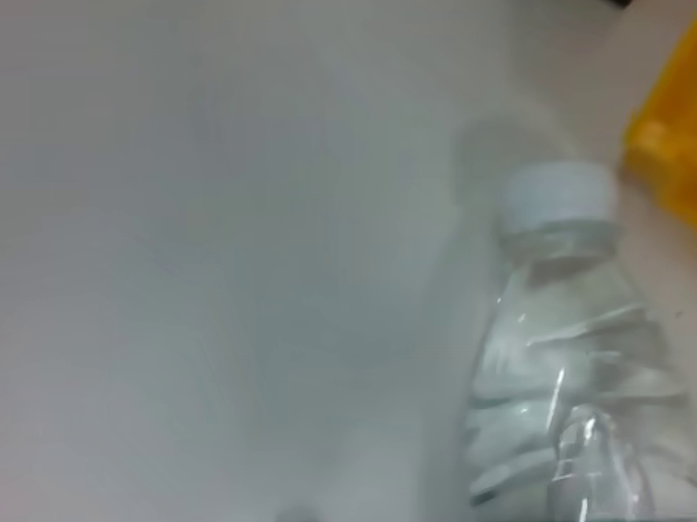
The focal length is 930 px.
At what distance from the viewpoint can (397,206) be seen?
290mm

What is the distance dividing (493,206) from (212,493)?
0.398 ft

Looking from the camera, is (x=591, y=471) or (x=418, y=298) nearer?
(x=591, y=471)

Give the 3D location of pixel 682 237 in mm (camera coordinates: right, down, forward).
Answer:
(101, -7, 279)

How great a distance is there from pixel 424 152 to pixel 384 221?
0.083 feet

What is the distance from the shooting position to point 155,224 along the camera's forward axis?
0.975 feet

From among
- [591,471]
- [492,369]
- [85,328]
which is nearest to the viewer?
[591,471]

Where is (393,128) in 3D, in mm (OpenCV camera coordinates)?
(14, -42, 295)

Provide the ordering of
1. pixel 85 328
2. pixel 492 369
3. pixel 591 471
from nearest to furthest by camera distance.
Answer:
pixel 591 471 < pixel 492 369 < pixel 85 328

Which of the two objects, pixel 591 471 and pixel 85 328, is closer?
pixel 591 471

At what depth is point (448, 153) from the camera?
0.292m

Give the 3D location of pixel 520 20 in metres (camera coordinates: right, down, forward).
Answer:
(0.054, -0.076, 0.298)

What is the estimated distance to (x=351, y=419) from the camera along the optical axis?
27.9cm

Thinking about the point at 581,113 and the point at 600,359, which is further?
the point at 581,113

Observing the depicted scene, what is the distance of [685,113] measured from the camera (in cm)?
27.6

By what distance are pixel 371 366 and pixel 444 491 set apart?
0.140 feet

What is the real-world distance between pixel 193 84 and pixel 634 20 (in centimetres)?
14.0

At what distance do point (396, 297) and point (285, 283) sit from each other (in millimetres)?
35

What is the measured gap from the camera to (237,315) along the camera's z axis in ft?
0.948

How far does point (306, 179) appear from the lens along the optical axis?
0.295 meters

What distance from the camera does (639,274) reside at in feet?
0.910

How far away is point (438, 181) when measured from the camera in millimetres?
290

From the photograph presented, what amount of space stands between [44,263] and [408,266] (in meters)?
0.114
